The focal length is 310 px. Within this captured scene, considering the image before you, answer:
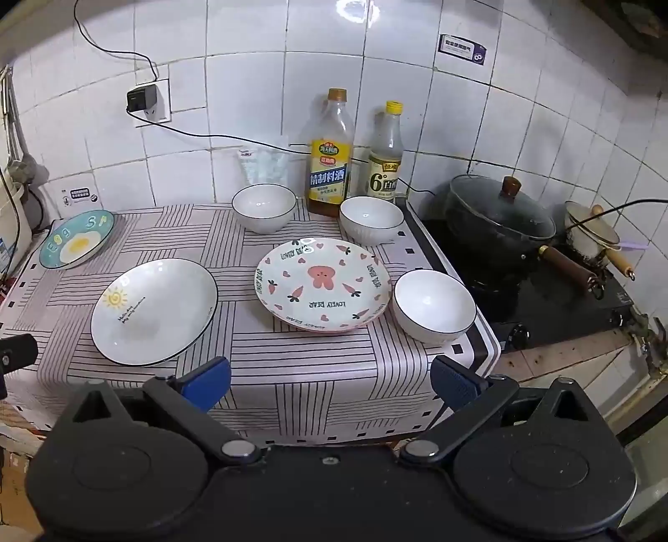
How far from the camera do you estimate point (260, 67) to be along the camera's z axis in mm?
478

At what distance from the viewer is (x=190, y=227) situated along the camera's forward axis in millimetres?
583

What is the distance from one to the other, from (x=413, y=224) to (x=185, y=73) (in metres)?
0.581

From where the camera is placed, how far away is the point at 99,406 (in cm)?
6.6

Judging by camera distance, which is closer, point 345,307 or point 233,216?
point 345,307

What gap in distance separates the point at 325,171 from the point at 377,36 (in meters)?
0.312

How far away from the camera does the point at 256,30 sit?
421 millimetres

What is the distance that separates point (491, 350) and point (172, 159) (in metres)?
0.714

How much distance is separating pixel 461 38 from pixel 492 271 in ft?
1.690

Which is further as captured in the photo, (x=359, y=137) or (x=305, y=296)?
(x=359, y=137)

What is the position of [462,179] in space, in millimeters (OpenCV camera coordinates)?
(292, -238, 616)

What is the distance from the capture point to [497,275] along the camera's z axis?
23.12 inches

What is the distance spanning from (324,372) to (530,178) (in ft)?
2.654

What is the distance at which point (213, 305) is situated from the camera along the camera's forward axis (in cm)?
40.8

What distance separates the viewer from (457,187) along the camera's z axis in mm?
595

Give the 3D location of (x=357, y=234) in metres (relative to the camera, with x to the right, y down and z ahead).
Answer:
(0.047, -0.094, 0.545)

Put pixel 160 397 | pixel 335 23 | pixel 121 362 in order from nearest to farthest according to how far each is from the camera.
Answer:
pixel 160 397 < pixel 121 362 < pixel 335 23

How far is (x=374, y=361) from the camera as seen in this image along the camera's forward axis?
39.7cm

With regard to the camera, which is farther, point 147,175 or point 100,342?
point 147,175

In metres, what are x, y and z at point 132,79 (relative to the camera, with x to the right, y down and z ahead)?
(-0.398, -0.418, 0.425)

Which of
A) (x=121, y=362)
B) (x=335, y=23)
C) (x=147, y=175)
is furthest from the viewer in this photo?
(x=147, y=175)

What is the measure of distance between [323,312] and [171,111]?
50.8 centimetres

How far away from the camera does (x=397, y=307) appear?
405mm
